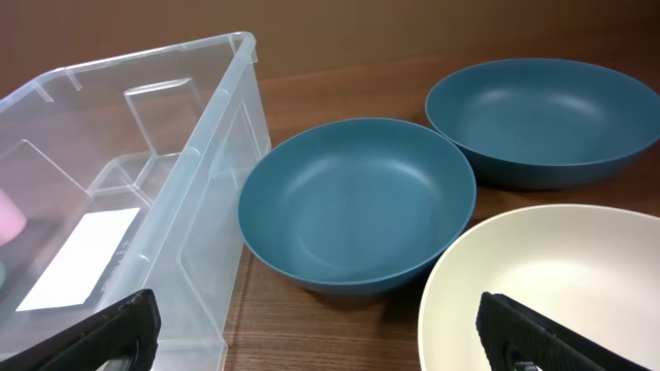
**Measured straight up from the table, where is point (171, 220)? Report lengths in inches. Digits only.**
4.7

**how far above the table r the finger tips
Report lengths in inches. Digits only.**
5.9

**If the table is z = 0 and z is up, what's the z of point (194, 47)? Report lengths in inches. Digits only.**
5.1

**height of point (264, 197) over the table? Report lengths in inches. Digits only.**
1.3

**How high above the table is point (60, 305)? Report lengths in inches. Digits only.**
0.0

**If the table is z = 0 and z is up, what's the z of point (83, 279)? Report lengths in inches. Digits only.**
0.0

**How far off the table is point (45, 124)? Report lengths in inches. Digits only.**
3.6

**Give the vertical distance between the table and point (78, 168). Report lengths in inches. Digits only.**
1.2

